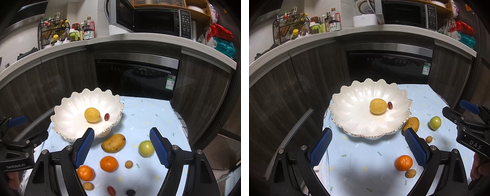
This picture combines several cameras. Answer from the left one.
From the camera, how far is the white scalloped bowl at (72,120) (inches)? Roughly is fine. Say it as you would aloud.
fourteen inches
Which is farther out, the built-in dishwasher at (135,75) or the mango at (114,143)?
the built-in dishwasher
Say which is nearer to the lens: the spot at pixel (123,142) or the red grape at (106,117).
the spot at pixel (123,142)
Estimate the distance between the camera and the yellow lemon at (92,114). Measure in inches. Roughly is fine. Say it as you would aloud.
thirteen inches
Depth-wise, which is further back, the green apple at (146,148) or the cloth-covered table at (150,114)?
the cloth-covered table
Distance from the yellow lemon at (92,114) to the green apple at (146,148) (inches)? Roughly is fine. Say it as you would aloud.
nine inches
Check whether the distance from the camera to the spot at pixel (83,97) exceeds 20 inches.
nope
